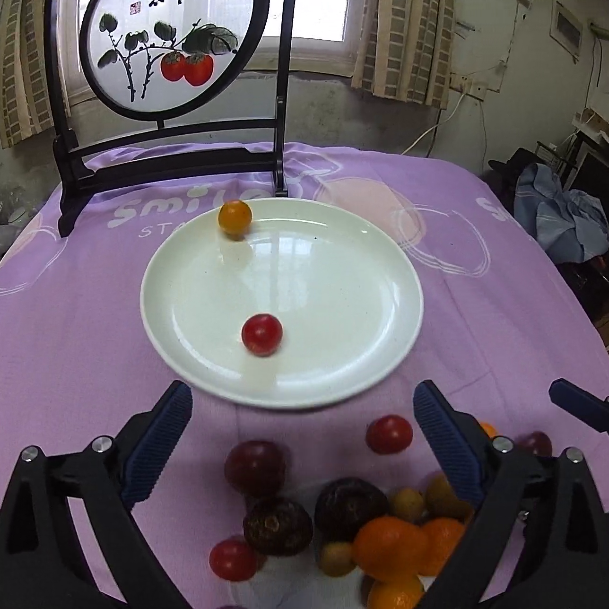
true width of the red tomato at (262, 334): 3.2 cm
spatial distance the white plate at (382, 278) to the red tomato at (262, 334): 14.6 cm
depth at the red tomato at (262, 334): 21.4 cm
